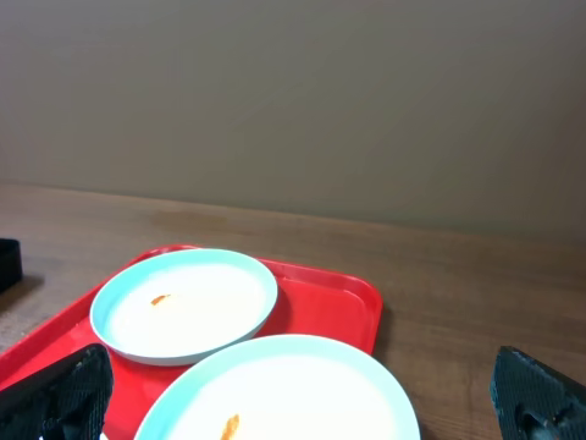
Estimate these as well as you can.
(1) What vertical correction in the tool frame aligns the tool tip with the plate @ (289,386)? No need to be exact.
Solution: 19cm down.
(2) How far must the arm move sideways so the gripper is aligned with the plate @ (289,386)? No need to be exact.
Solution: 1cm left.
